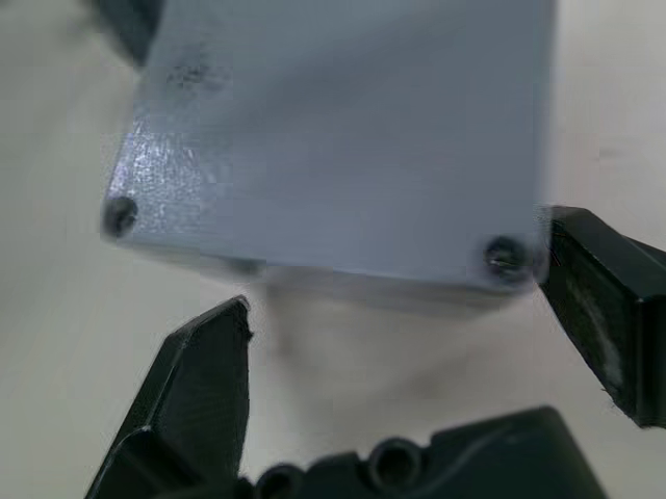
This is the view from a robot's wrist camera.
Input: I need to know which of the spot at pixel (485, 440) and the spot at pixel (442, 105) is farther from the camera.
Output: the spot at pixel (442, 105)
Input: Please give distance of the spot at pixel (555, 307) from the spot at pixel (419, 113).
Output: approx. 5.0 cm
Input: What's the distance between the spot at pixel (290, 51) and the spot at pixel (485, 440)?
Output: approx. 7.3 cm
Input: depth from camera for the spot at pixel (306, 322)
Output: approx. 11.6 cm
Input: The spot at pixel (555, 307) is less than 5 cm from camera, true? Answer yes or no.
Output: no
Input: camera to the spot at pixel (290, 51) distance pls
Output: approx. 7.8 cm
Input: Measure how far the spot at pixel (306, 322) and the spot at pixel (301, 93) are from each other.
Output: approx. 6.4 cm
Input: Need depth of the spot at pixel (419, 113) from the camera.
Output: approx. 7.0 cm
